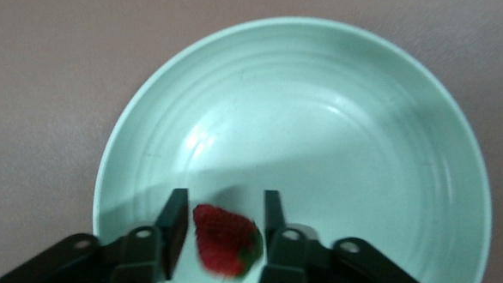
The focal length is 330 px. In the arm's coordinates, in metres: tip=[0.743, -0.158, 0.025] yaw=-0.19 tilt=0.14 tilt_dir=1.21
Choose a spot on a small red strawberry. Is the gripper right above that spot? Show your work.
Small red strawberry: pixel (226, 241)
Going straight down, the gripper lands at: (225, 221)
Offset right in the image: about 0.001 m
Offset up in the image: about -0.001 m
Image right, in the arm's axes = (cos(yaw), sin(yaw)) = (cos(-0.19), sin(-0.19)) = (0.982, -0.189)
Image up, in the arm's axes = (-sin(yaw), cos(yaw)) = (0.189, 0.982)
Move = offset right * image right + offset up * image up = 0.001 * (0.982, -0.189) + (-0.001) * (0.189, 0.982) = (0.001, -0.001) m
New position = tip + move = (0.743, -0.158) + (0.001, -0.001) = (0.744, -0.159) m
Distance to move = sqrt(0.001^2 + (-0.001)^2) = 0.001 m
Lined up (within 0.02 m)? 0.001 < 0.02, so yes
